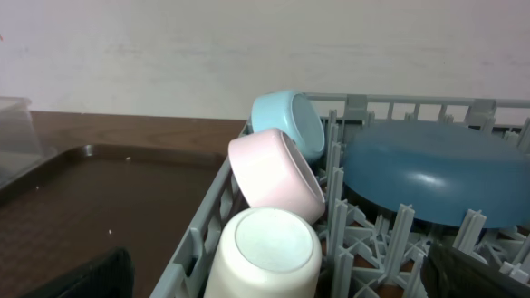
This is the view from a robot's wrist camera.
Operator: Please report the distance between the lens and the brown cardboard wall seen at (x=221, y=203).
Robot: I can't tell, because I don't see any brown cardboard wall.
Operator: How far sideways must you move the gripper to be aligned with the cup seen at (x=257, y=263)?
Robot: The horizontal offset in the image from the tool tip to the cup seen at (x=257, y=263) is 0.8 centimeters left.
